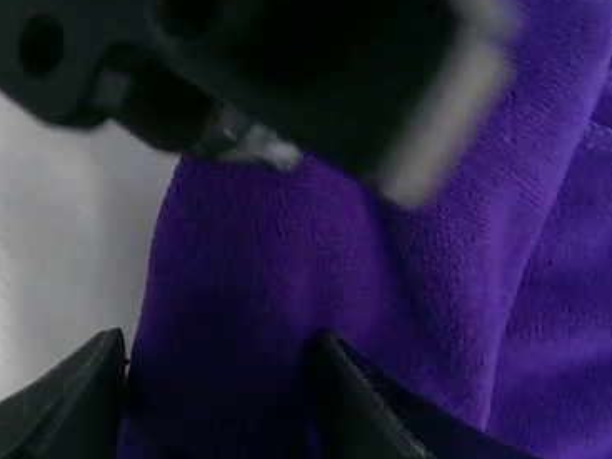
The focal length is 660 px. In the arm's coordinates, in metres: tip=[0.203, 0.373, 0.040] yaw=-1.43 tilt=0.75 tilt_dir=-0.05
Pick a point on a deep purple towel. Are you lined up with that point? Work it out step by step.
Deep purple towel: at (556, 301)
Spot straight below the gripper: (217, 348)
Gap right in the picture ≈ 0.092 m
Gap up in the picture ≈ 0.006 m
Picture right, in the arm's axes = (cos(yaw), sin(yaw)) = (cos(-1.43), sin(-1.43)) = (0.140, -0.990)
Picture up, in the arm's axes = (-sin(yaw), cos(yaw)) = (0.990, 0.140)
Move = gap right × picture right + gap up × picture up = 0.092 × (0.140, -0.990) + 0.006 × (0.990, 0.140) = (0.019, -0.090) m
New position = tip + move = (0.203, 0.373) + (0.019, -0.090) = (0.222, 0.283) m
Distance to move = √(0.019² + (-0.090)²) = 0.092 m
Lined up (within 0.02 m)? 0.092 ≥ 0.02, so no
